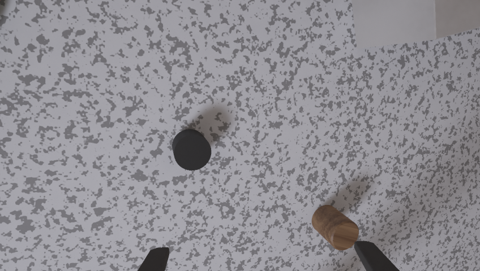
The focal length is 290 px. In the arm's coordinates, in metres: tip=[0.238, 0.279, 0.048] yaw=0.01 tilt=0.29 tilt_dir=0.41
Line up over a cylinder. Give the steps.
Cylinder: at (335, 227)
Spot straight below the gripper: (207, 159)
Gap right in the image ≈ 0.126 m
Gap up in the image ≈ -0.085 m
Image right, in the arm's axes = (cos(yaw), sin(yaw)) = (cos(0.01), sin(0.01)) = (1.000, 0.010)
Image up, in the arm's axes = (-sin(yaw), cos(yaw)) = (-0.010, 1.000)
Move = gap right * image right + gap up * image up = 0.126 * (1.000, 0.010) + (-0.085) * (-0.010, 1.000) = (0.127, -0.084) m
Goal = tip + move = (0.238, 0.279) + (0.127, -0.084) = (0.365, 0.195) m
Length of the move = sqrt(0.127^2 + (-0.084)^2) = 0.152 m
Lined up before the move (within 0.02 m)? 0.152 >= 0.02, so no
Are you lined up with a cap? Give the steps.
Cap: at (191, 149)
Spot straight below the gripper: (207, 159)
Gap right in the image ≈ -0.014 m
Gap up in the image ≈ 0.010 m
Image right, in the arm's axes = (cos(yaw), sin(yaw)) = (cos(0.01), sin(0.01)) = (1.000, 0.010)
Image up, in the arm's axes = (-sin(yaw), cos(yaw)) = (-0.010, 1.000)
Move = gap right * image right + gap up * image up = -0.014 * (1.000, 0.010) + 0.010 * (-0.010, 1.000) = (-0.014, 0.010) m
Goal = tip + move = (0.238, 0.279) + (-0.014, 0.010) = (0.224, 0.289) m
Length of the move = sqrt((-0.014)^2 + 0.010^2) = 0.017 m
Lined up (within 0.02 m)? 0.017 < 0.02, so yes
